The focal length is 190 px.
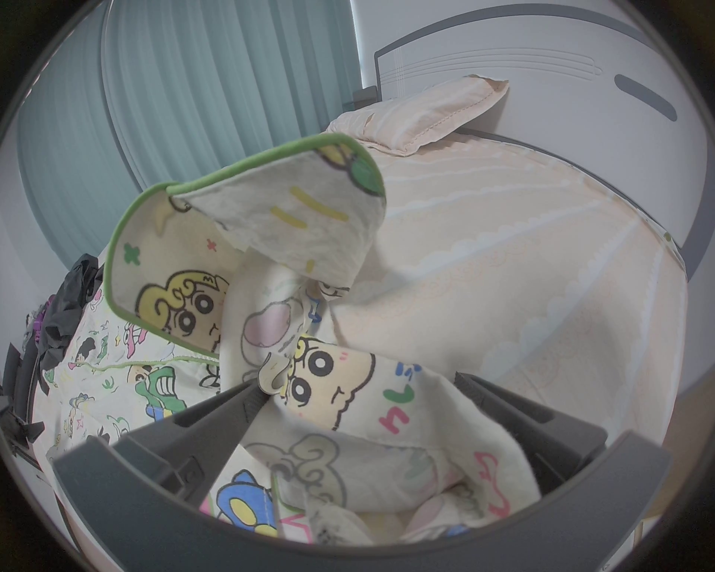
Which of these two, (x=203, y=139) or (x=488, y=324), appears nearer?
(x=488, y=324)

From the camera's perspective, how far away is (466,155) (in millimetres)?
328

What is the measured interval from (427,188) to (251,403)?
26.4 centimetres

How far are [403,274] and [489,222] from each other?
0.11 metres

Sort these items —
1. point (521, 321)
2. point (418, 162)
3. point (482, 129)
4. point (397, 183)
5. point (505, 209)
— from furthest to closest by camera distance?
point (482, 129), point (418, 162), point (397, 183), point (505, 209), point (521, 321)

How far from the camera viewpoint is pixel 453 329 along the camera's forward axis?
0.318 ft

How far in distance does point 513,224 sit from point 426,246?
0.342ft

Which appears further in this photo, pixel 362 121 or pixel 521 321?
pixel 362 121

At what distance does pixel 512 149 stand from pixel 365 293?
0.57 meters

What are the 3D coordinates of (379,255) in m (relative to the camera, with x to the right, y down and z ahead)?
(0.017, -0.023, 0.142)

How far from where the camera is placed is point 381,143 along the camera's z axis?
15.81 inches

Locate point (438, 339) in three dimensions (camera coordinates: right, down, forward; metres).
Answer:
(0.042, 0.028, 0.095)

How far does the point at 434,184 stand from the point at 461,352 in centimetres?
21.8

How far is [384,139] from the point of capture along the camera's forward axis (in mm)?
388

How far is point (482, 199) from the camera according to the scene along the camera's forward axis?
0.19m

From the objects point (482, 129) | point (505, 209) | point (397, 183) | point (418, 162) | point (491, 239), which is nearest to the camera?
point (491, 239)

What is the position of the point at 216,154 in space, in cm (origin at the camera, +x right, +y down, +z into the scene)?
(-97.9, -91.6, 98.2)

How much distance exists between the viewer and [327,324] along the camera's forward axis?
0.361 feet

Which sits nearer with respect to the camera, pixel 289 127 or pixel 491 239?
pixel 491 239

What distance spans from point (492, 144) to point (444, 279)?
0.56m

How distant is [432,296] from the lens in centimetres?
11.3

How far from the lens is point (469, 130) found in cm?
47.6

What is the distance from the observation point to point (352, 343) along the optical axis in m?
0.10
